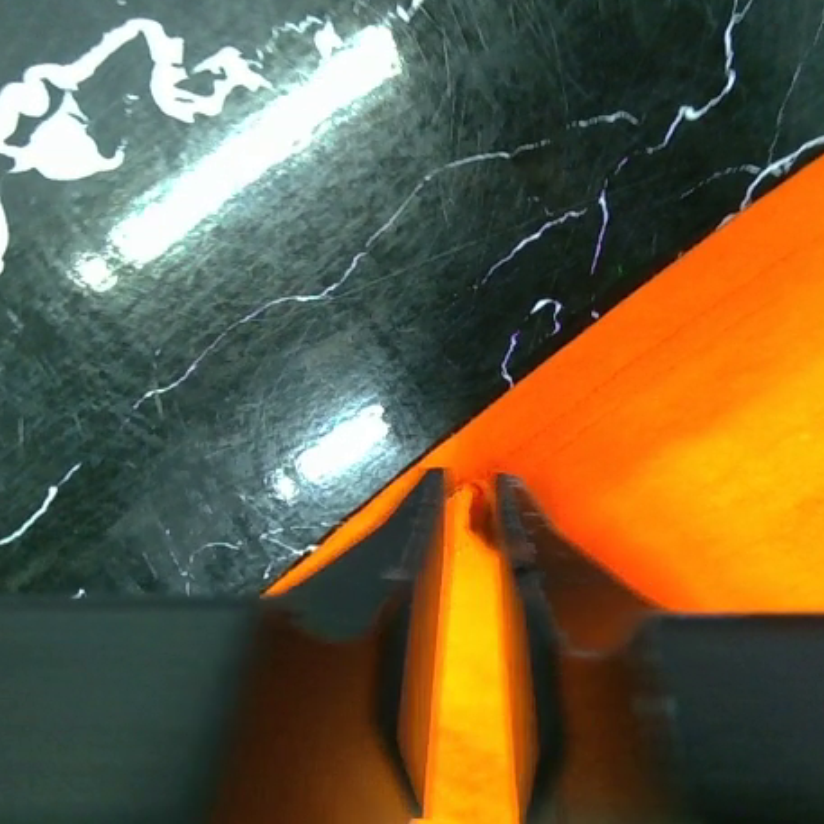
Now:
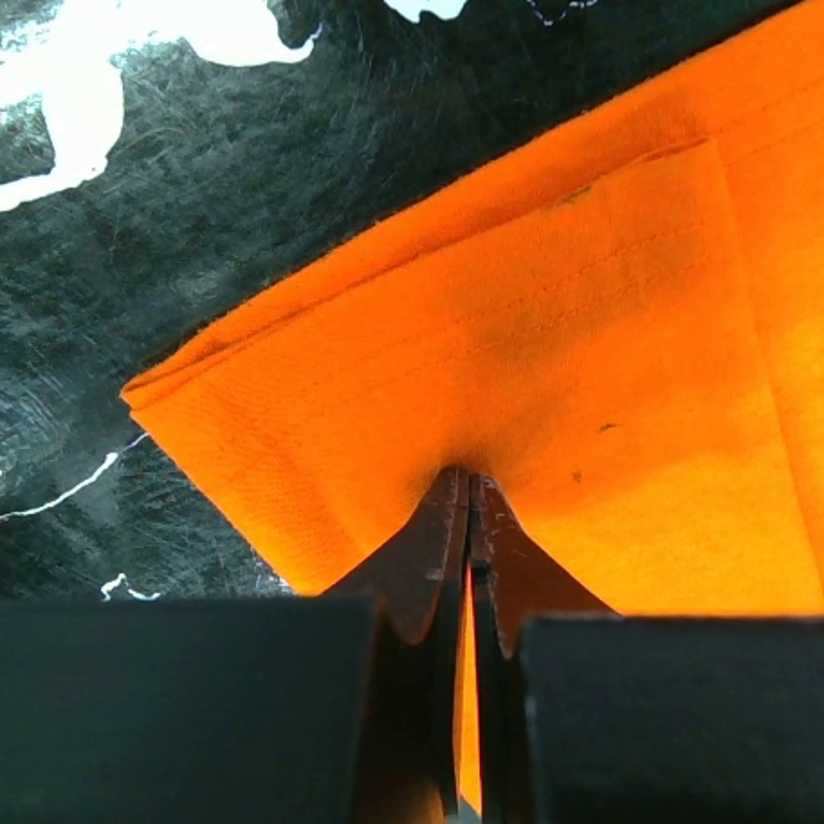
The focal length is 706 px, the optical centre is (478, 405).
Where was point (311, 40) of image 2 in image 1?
[120, 150]
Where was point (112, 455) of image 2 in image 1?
[53, 488]
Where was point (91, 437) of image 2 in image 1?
[35, 475]
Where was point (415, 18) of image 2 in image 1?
[190, 119]
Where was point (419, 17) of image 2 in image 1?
[192, 117]
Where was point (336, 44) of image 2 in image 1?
[138, 149]
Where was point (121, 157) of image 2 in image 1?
[12, 258]
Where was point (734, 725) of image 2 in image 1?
on the gripper
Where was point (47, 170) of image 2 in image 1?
out of view
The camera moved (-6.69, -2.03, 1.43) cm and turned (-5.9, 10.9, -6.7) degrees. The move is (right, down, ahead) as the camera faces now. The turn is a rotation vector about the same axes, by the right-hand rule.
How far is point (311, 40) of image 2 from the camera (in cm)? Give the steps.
Same point in image 1: (120, 150)
Lens distortion: small
Corrected for the turn = (120, 150) rotated by (5.9, -10.9, 6.7) degrees = (-49, -32)
Shift in x = -49 - 311 = -360 px
Pixels from centre = -49 - 478 = -527 px
Depth = (focal length * move right - pixels from centre * move ahead) / shift = (706 * (-6.69) - (-527) * 1.43) / (-360) = (-4723.14 - (-753.61)) / (-360) = -3969.53 / (-360) = 11.0 cm
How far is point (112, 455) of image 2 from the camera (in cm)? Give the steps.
Same point in image 1: (53, 488)
Lens distortion: small
Corrected for the turn = (53, 488) rotated by (5.9, -10.9, 6.7) degrees = (-158, 356)
Shift in x = -158 - 112 = -270 px
Pixels from centre = -158 - 478 = -636 px
Depth = (focal length * move right - pixels from centre * move ahead) / shift = (706 * (-6.69) - (-636) * 1.43) / (-270) = (-4723.14 - (-909.48)) / (-270) = -3813.66 / (-270) = 14.1 cm
